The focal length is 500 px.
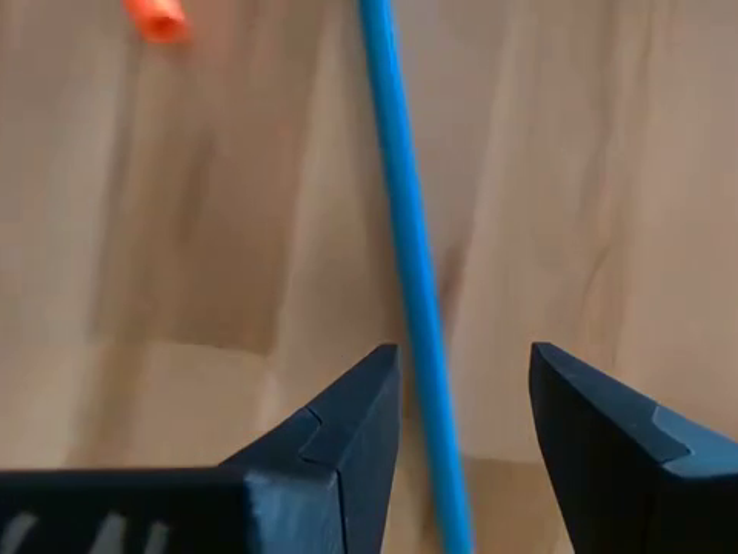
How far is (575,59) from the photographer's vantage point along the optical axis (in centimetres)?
12.1

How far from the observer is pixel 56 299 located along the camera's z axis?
124 millimetres

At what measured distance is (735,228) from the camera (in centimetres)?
12.2

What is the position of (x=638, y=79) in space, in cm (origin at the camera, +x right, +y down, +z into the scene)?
(6.9, -5.1, 12.1)

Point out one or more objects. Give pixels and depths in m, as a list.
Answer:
- stick (414, 293): 0.121 m

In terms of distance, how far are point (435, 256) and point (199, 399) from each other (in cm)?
6.7

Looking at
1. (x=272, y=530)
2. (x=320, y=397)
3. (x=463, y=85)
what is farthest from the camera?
(x=463, y=85)

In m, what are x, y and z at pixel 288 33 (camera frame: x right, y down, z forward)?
(-0.019, -0.058, 0.121)

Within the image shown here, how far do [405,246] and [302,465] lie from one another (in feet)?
0.231

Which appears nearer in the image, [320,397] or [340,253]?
[320,397]

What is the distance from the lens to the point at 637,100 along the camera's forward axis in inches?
4.77

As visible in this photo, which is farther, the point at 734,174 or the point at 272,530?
the point at 734,174

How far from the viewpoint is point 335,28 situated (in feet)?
0.396

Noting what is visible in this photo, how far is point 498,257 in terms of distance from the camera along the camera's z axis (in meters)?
0.123

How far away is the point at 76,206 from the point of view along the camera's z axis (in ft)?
0.403

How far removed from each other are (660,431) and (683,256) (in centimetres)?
8.0

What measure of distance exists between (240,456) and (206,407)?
2.62 inches

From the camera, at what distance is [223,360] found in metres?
0.125
